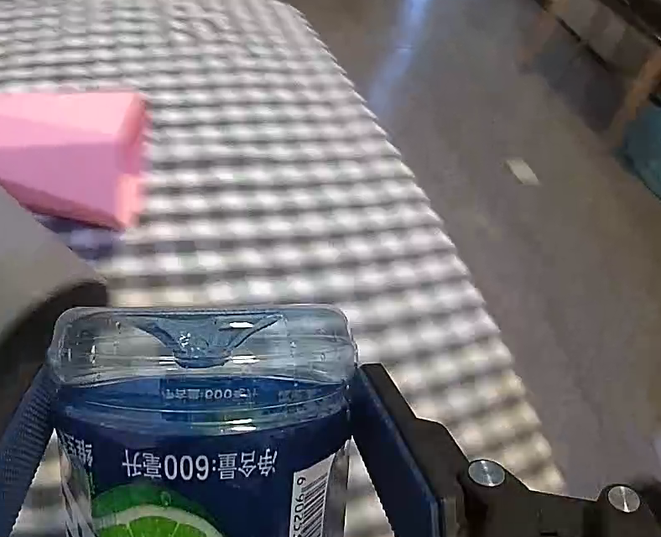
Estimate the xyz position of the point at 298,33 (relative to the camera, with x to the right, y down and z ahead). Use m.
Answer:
(-0.020, -0.196, 0.403)

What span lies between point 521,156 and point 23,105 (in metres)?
1.367

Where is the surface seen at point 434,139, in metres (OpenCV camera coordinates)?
(0.271, -0.316, 1.261)

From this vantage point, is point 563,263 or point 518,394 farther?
point 563,263

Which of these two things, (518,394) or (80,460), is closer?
(80,460)

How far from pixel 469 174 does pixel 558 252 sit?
29.2 centimetres

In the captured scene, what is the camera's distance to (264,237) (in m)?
0.267

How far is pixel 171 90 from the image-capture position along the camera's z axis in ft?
1.026

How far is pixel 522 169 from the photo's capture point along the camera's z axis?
132.2cm

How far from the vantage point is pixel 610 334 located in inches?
42.96

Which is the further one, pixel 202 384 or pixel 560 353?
pixel 560 353

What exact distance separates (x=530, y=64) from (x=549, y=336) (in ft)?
3.970

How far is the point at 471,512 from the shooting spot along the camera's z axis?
7.8cm

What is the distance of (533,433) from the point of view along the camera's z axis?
0.823ft

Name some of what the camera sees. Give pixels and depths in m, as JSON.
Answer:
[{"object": "pink hexagonal cup", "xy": [61, 151], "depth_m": 0.193}, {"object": "blue plastic cup", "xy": [204, 529], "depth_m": 0.083}]

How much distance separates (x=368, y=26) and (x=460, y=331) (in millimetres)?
1489

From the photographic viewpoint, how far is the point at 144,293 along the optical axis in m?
0.227

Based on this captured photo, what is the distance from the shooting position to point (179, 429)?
8.3 centimetres
